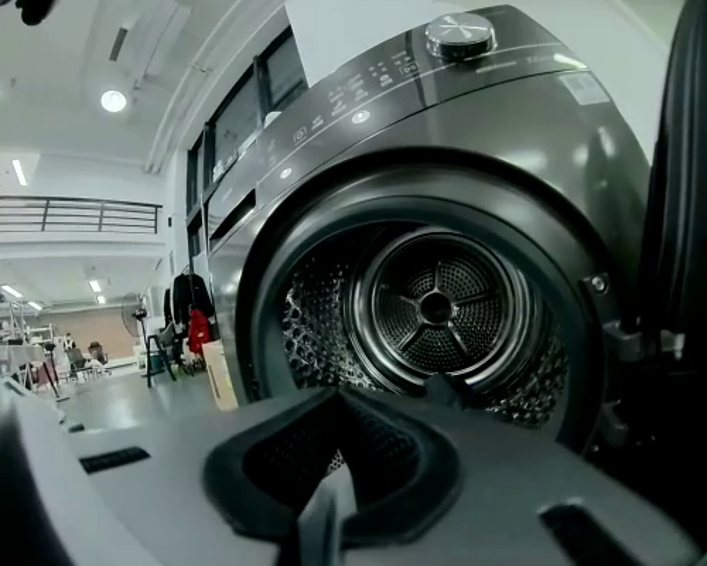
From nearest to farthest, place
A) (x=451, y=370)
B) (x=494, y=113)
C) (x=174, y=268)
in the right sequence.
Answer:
(x=494, y=113)
(x=451, y=370)
(x=174, y=268)

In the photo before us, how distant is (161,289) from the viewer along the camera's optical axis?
3452 mm

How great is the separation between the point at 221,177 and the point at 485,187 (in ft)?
10.65

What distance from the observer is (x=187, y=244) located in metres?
3.25

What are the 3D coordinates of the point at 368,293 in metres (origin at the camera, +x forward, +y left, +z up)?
(0.715, -0.050, -0.036)

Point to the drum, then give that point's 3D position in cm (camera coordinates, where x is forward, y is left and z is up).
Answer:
[444, 303], at (60.3, -26.8, -6.0)

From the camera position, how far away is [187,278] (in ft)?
8.09

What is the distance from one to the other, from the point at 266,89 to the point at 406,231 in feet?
10.83

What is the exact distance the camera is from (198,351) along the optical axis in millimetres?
2211

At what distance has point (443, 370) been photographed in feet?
2.01

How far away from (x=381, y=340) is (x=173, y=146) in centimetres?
564.1

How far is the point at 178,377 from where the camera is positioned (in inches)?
82.98

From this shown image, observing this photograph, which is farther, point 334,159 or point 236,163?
point 236,163

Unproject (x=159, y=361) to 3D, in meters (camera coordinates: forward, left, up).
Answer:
(2.390, 2.940, -1.214)

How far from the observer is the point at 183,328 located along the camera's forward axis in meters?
2.32

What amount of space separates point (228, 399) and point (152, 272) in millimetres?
4584

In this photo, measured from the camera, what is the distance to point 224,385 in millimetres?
1006

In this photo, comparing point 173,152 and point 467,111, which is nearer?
point 467,111
